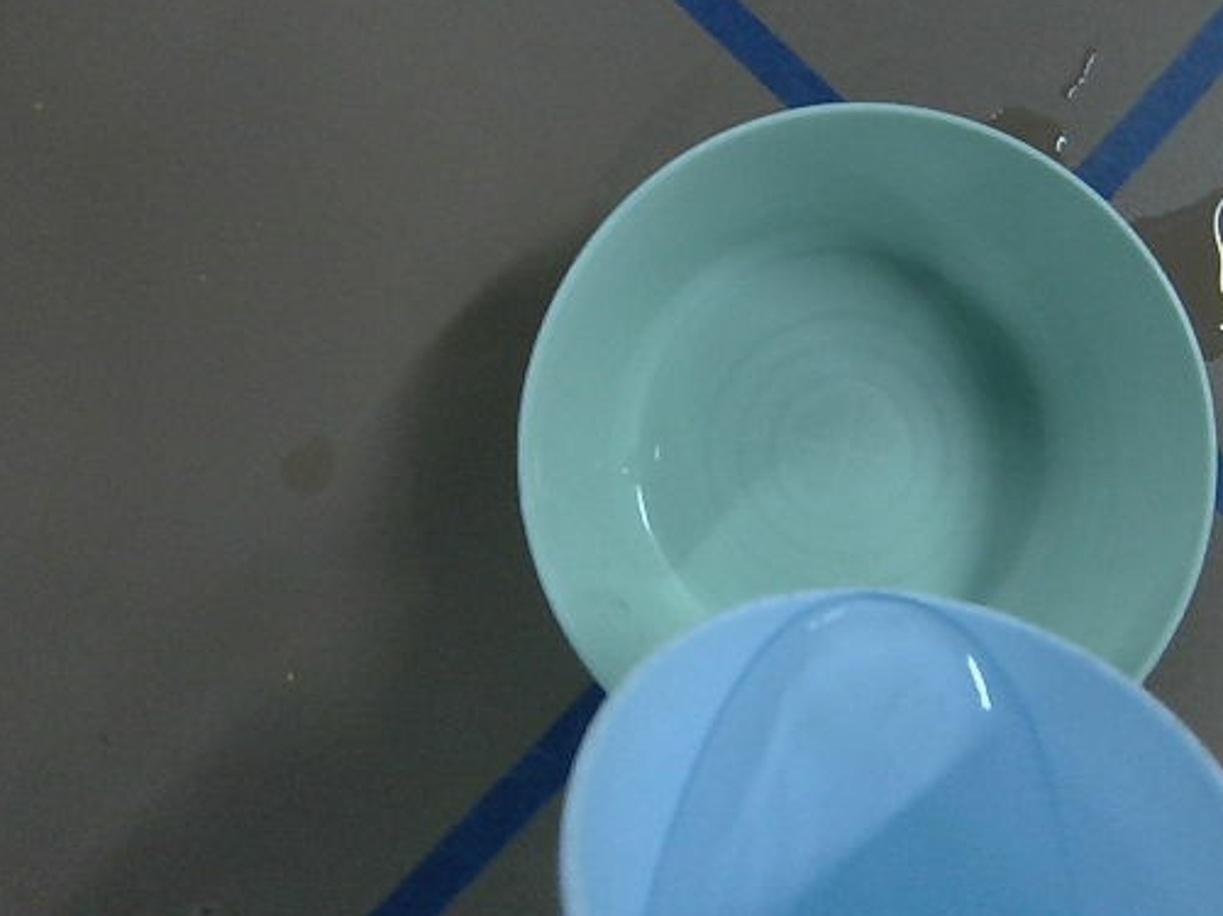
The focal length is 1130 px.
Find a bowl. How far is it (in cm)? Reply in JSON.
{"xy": [860, 348], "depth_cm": 23.7}
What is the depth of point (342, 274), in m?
0.237
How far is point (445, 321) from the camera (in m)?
0.237
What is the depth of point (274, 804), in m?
0.225
